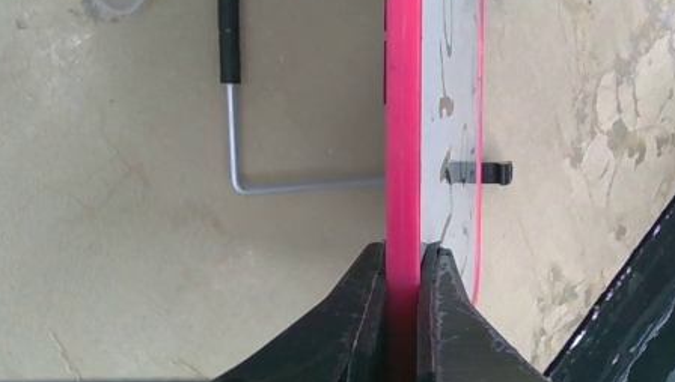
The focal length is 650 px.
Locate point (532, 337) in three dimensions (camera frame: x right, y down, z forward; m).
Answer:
(0.140, 0.106, 0.455)

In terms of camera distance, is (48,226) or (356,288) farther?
(48,226)

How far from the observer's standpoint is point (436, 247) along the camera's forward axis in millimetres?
140

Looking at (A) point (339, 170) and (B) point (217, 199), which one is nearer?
(B) point (217, 199)

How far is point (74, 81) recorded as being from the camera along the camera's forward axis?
1.012 ft

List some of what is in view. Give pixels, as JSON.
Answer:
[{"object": "wire stand", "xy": [229, 30]}]

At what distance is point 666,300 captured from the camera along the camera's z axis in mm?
507

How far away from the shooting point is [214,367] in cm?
35.6

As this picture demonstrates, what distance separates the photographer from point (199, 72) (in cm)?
33.0

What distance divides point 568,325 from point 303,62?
281 millimetres

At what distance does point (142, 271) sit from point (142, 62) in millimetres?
100

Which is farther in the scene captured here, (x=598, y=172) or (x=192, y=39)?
(x=598, y=172)

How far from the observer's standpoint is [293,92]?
0.350m

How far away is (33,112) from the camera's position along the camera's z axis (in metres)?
0.304

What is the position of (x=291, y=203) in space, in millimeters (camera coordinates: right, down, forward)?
(-23, 6, 360)

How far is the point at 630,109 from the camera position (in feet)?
1.532

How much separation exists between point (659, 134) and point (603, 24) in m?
0.109

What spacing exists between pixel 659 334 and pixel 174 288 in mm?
390
